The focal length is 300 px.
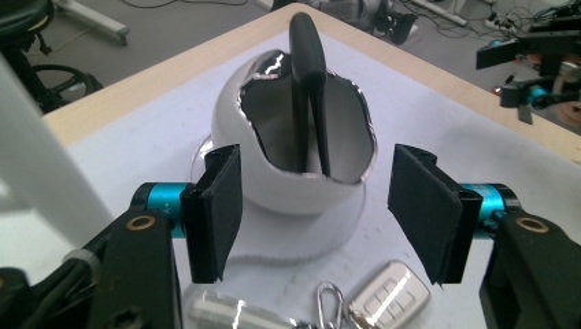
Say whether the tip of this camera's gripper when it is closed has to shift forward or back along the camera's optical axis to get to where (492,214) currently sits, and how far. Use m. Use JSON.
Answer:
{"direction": "back", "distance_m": 0.036}

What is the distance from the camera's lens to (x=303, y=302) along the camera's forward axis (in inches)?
9.01

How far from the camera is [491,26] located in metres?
2.132

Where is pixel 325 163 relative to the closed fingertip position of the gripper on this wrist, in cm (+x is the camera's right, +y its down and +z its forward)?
(1.3, -0.8, 8.1)

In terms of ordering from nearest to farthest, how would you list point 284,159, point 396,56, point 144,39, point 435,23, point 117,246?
point 117,246, point 284,159, point 396,56, point 144,39, point 435,23

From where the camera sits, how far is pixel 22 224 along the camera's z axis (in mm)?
233

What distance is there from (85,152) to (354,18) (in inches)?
67.55

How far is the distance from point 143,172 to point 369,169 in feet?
0.670

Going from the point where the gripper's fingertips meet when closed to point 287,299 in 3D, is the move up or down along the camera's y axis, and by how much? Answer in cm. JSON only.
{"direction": "down", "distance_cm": 9.6}

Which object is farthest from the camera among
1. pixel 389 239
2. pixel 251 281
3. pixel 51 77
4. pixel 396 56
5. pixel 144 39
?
pixel 144 39

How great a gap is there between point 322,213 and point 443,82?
1.159 feet

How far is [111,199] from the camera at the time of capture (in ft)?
0.843

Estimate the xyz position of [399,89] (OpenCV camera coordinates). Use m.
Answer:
(0.158, -0.108, 0.430)

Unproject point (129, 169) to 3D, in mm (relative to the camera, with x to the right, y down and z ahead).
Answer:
(-151, 4, 278)

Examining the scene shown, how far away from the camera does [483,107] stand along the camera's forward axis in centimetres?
45.2

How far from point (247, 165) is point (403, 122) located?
0.265 meters

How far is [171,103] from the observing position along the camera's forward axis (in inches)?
13.33

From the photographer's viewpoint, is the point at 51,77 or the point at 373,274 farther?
the point at 51,77

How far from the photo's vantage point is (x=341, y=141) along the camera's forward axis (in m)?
0.265

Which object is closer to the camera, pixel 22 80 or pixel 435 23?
pixel 22 80

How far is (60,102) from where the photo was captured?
3.274 feet

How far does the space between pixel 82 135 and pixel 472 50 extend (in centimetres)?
224.7

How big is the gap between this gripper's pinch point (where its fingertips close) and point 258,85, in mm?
114

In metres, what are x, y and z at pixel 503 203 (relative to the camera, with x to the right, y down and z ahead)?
(0.056, 0.010, 0.078)

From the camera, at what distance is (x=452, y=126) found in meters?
0.395

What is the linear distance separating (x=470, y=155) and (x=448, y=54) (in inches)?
70.25

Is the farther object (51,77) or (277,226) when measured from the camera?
(51,77)
